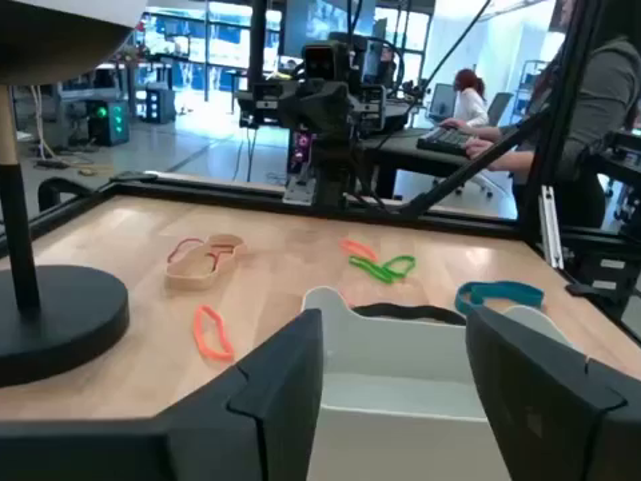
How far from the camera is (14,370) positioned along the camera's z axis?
0.326 meters

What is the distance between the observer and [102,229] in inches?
24.09

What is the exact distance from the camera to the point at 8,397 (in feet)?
1.042

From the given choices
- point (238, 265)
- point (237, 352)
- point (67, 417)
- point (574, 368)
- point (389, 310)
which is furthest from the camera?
point (238, 265)

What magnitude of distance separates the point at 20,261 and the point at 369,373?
29.8 centimetres

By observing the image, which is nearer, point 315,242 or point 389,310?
point 389,310

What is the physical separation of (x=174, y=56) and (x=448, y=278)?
4.688 meters

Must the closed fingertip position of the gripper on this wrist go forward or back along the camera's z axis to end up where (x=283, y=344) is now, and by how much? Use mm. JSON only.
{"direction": "back", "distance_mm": 24}

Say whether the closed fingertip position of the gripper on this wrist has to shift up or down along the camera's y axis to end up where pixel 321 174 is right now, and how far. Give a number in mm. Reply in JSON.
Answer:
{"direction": "up", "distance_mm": 135}

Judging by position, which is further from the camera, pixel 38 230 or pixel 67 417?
pixel 38 230

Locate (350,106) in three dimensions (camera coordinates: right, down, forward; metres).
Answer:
(0.040, -0.174, 0.560)

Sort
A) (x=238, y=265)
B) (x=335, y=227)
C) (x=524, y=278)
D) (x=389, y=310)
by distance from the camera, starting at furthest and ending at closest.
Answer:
(x=335, y=227) → (x=524, y=278) → (x=238, y=265) → (x=389, y=310)

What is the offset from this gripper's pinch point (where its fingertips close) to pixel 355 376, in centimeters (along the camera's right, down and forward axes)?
(1.2, 9.5, 25.8)

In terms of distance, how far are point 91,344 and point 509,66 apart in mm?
4433

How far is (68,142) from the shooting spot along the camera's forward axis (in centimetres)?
416.4

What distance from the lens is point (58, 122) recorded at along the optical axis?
3.890m

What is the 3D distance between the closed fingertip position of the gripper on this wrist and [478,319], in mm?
22

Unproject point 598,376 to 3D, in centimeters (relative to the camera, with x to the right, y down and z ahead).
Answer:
(4.4, 2.1, 6.4)

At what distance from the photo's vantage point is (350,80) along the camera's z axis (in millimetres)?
602

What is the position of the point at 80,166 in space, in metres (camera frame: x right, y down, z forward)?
(-1.833, -0.569, 3.446)

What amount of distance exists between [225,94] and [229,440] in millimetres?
4900

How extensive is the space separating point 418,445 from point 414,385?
0.446ft

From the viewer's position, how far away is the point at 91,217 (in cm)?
64.3

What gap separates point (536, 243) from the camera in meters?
0.749

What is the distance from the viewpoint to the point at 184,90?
15.152 ft

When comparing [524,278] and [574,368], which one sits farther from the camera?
[524,278]

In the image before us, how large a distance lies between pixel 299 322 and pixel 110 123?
4752mm
